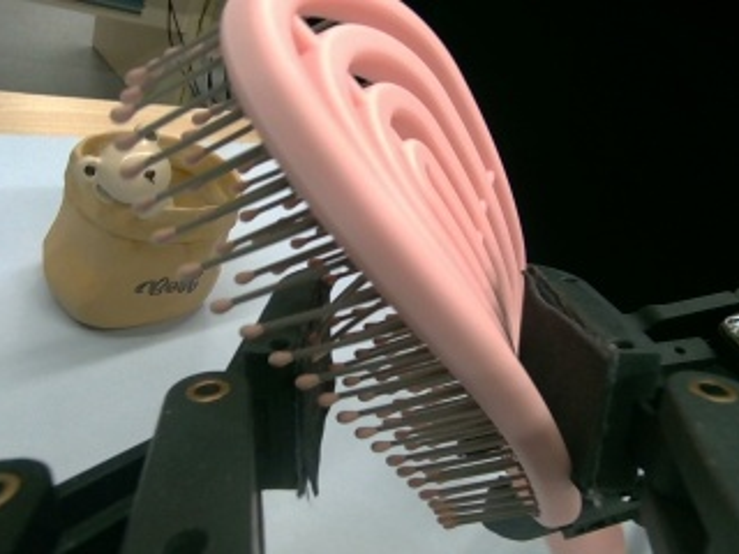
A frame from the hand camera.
how far away is pixel (x=58, y=188) from the camera in this shot
[mm] Reply in plain English. -> About 314 millimeters.
Which is the closer of the two, pixel (x=532, y=98) or pixel (x=160, y=333)? Reply in plain English. -> The closer one is pixel (x=160, y=333).
How far do you reckon pixel (x=488, y=465) is from pixel (x=10, y=31) in mm? Reply in plain English. -> My estimate is 2151 millimeters.
